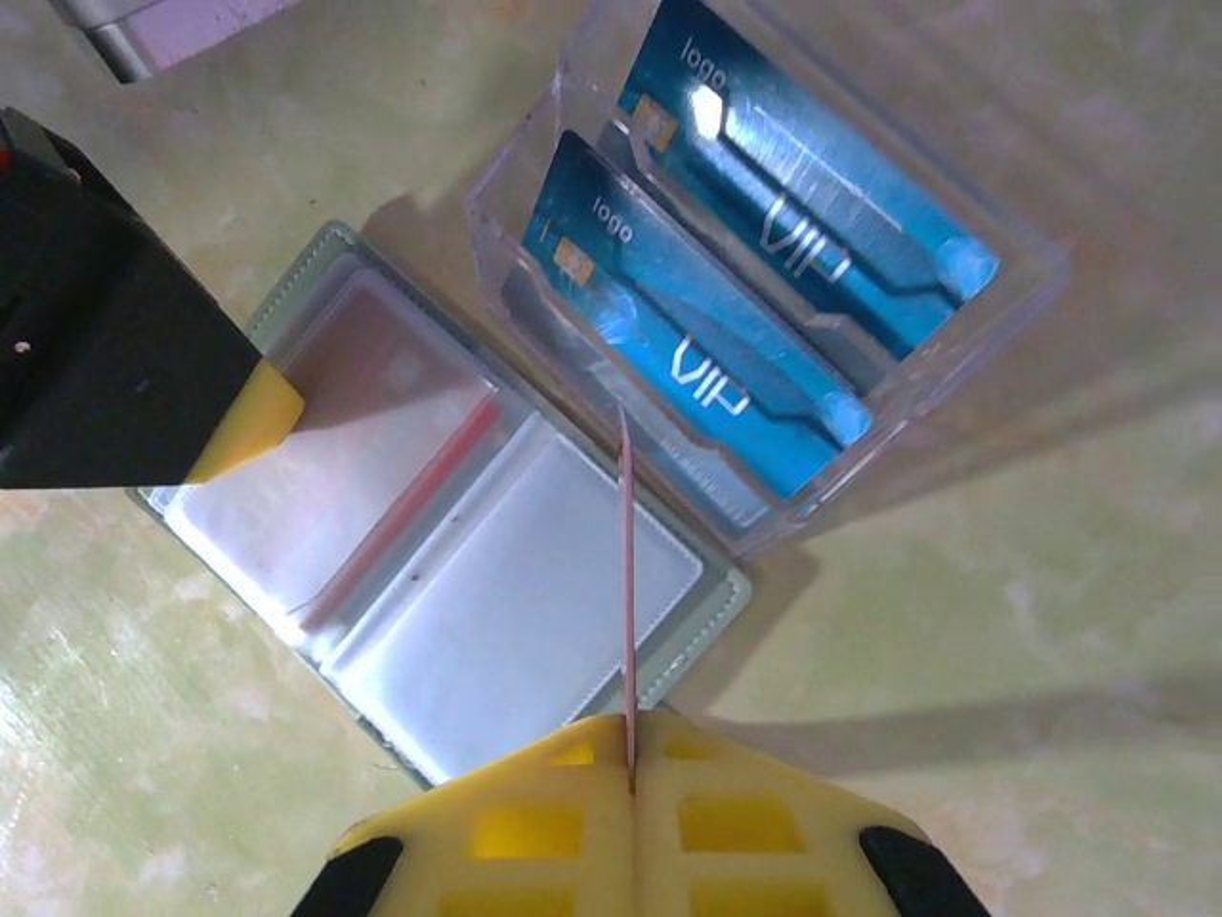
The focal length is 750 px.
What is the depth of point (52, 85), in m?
0.237
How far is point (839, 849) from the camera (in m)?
0.060
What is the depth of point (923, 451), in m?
0.191
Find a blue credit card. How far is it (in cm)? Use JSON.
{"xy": [799, 186], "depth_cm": 15.0}
